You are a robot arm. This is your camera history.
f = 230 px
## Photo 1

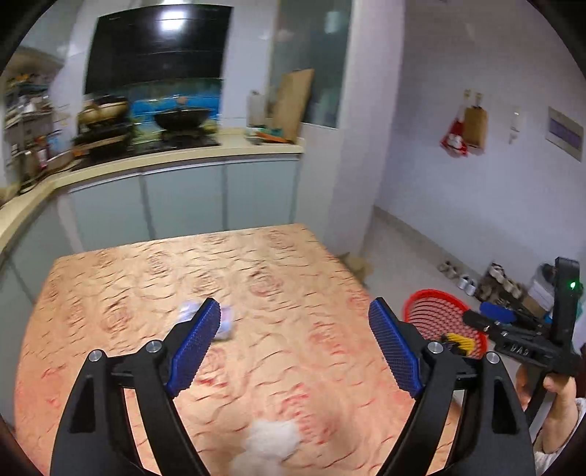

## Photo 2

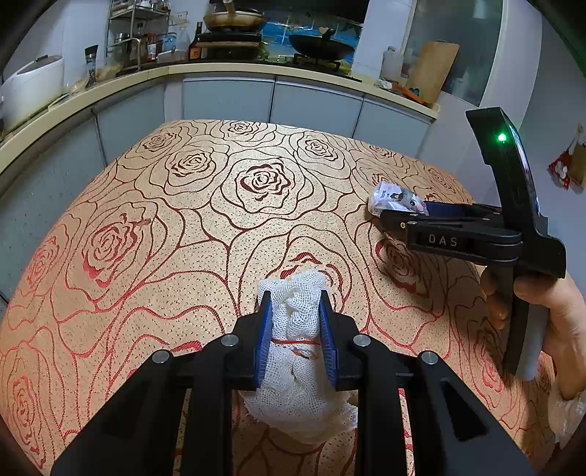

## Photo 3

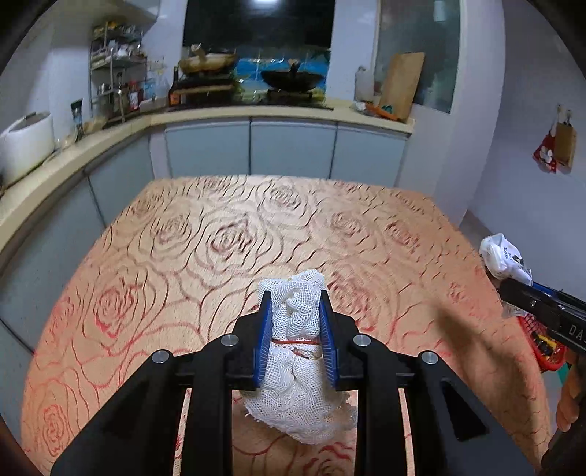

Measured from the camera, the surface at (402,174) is 101.9cm away.
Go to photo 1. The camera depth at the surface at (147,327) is 26.3cm.
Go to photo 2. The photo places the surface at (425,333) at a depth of 14.4cm.
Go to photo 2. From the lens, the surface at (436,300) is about 16.7cm away.
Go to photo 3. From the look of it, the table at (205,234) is 29.7cm from the camera.
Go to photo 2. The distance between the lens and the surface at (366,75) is 108.6cm.
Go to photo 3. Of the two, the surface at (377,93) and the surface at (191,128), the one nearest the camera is the surface at (191,128).
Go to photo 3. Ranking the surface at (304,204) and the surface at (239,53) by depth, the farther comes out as the surface at (239,53).
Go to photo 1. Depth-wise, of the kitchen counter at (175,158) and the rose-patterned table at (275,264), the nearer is the rose-patterned table.
